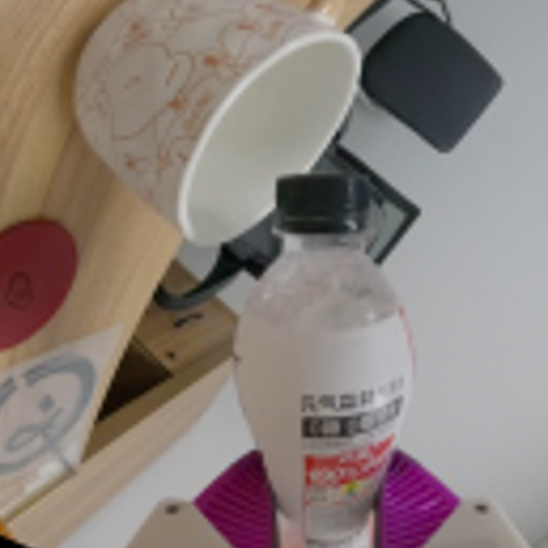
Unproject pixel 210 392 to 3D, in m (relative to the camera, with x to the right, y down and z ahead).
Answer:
(-0.195, 0.343, 1.046)

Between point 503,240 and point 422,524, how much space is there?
1.357m

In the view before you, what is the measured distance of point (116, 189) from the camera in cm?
20.0

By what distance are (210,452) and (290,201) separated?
1.314 meters

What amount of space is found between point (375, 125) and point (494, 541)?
1395 millimetres

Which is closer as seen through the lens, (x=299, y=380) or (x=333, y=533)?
(x=299, y=380)

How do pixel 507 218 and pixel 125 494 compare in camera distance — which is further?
pixel 507 218

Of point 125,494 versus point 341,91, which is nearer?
point 341,91

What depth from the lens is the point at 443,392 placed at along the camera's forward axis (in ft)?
4.287

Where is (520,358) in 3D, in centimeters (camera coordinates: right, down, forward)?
(95.0, 32.0, 118.9)

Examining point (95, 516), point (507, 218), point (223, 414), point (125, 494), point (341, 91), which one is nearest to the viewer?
point (341, 91)

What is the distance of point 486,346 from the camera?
1231 mm

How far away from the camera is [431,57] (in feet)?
2.978

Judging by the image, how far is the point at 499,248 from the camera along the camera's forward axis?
1.178 metres

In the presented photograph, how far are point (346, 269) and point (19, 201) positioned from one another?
15.0 centimetres

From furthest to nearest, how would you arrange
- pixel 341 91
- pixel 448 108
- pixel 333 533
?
pixel 448 108, pixel 341 91, pixel 333 533

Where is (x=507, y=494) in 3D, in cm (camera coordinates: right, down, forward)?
(106.5, 103.1, 125.0)

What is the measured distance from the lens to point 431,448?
53.12 inches

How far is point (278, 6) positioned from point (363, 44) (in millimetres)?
1453

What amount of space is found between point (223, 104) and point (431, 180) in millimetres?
1323

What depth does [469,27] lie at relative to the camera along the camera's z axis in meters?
1.079

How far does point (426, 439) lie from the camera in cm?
135.0

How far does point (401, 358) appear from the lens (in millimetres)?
93
